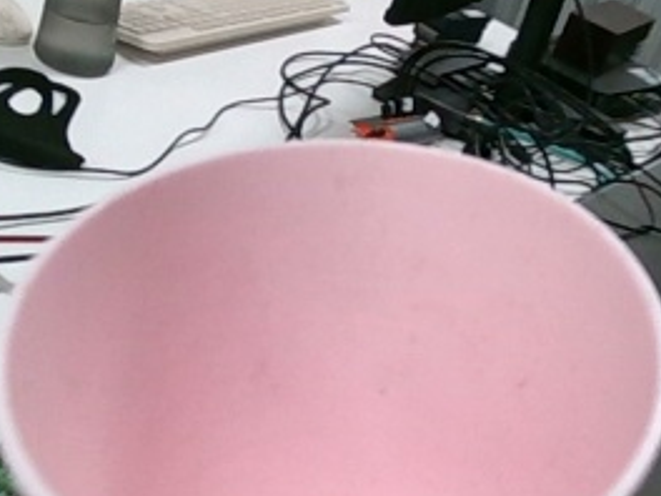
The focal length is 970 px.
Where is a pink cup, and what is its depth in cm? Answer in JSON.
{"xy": [334, 407], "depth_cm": 15.0}
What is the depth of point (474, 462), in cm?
14.8
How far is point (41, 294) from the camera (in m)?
0.103
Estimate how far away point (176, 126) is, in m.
0.965
